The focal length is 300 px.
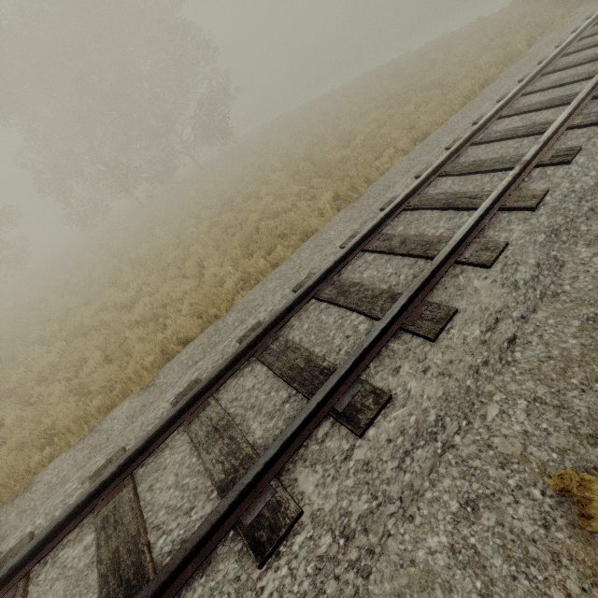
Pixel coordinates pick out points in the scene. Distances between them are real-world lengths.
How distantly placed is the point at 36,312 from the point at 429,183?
58.6ft

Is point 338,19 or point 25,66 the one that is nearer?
point 25,66

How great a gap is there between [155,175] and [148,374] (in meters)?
25.6

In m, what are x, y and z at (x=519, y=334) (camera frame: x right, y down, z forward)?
(2.13, 0.35, 2.89)

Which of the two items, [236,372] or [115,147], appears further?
[115,147]

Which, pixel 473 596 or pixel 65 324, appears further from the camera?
pixel 65 324

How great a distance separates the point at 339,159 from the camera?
10.8 m

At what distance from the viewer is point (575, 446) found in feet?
6.94

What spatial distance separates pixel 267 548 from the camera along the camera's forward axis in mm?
2287

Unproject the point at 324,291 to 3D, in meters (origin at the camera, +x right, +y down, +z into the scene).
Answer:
(0.39, -0.11, 4.50)

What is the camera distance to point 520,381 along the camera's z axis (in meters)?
2.58

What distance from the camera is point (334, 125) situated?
54.3 feet

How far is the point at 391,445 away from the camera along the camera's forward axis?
2525 mm

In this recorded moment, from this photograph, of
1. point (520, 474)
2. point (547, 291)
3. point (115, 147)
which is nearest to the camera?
point (520, 474)

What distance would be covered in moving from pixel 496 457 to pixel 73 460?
5470 mm

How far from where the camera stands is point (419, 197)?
17.7 ft

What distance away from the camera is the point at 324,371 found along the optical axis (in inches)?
132

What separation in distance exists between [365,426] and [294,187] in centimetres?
896

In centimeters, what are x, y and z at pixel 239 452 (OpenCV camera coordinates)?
(-60, 156, 304)

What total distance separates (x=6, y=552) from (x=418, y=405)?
16.3 feet

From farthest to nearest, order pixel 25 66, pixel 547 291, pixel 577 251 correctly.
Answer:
pixel 25 66 > pixel 577 251 > pixel 547 291
